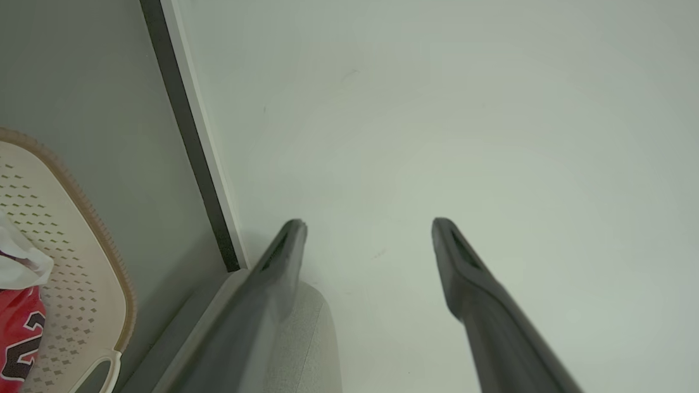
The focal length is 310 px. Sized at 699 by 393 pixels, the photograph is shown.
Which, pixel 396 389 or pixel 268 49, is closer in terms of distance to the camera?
pixel 268 49

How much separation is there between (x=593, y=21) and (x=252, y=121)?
575 mm

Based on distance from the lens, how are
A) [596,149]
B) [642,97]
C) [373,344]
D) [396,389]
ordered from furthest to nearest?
[396,389]
[373,344]
[596,149]
[642,97]

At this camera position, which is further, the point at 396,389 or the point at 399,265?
the point at 396,389

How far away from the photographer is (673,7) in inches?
14.20

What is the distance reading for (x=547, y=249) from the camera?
0.623m

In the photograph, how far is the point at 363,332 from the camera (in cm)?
92.7

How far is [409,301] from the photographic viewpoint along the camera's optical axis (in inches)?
31.88

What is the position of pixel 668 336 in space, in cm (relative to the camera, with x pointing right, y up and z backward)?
(71.7, -31.8, -65.7)

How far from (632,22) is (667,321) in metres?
0.647

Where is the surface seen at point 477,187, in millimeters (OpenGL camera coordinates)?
(244, 18, -583)

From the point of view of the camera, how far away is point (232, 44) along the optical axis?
52.4 centimetres

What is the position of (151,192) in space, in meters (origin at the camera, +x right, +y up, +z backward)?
(-0.364, 0.008, -0.571)

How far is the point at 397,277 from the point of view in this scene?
2.515ft

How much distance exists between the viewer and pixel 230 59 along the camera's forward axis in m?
0.540

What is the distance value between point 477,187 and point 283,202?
413mm

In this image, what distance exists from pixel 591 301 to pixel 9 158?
0.960m

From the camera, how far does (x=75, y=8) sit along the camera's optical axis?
40.0 centimetres

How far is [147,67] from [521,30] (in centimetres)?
61.2

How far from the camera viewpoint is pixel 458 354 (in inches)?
35.31

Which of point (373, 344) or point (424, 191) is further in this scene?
point (373, 344)

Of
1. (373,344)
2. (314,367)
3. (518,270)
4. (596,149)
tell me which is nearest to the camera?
(596,149)

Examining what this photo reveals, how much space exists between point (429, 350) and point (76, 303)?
0.840m
